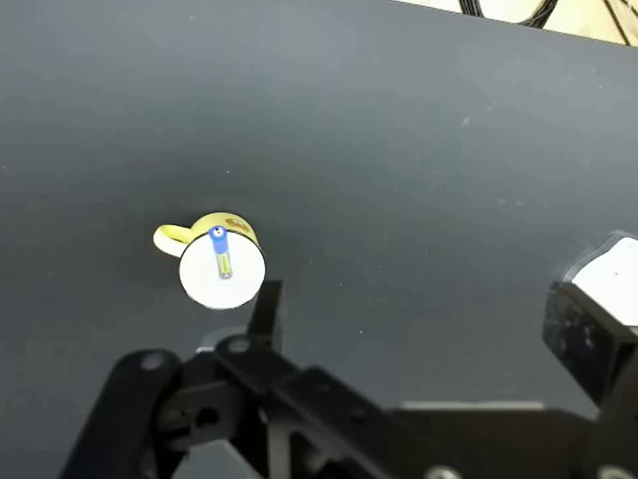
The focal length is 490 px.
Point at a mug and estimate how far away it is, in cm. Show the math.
Location: (222, 281)
Edges: (179, 270), (261, 251)
Span in pixels = √((261 - 179)² + (270 - 251)²) = 84 px
Real span ≈ 9.1 cm
Depth = focal length × real span / span in pixels = 490 × 9.1 / 84 = 53.1 cm
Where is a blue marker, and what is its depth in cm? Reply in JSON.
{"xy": [219, 231], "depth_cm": 49.6}
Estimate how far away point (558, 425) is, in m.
0.092
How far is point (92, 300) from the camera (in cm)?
60.2
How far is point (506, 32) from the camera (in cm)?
59.6
